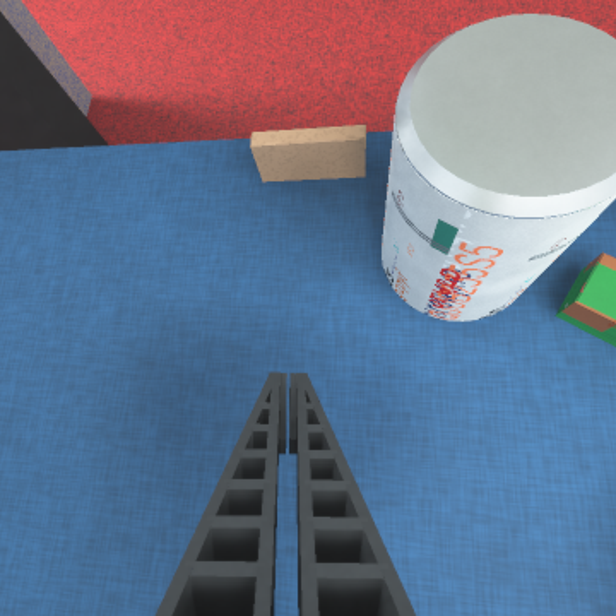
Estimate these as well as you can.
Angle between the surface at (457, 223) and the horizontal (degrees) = 90
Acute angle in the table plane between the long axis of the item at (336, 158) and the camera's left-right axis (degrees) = 2
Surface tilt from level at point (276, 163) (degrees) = 90
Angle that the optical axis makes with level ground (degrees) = 71
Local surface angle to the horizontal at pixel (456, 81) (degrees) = 0
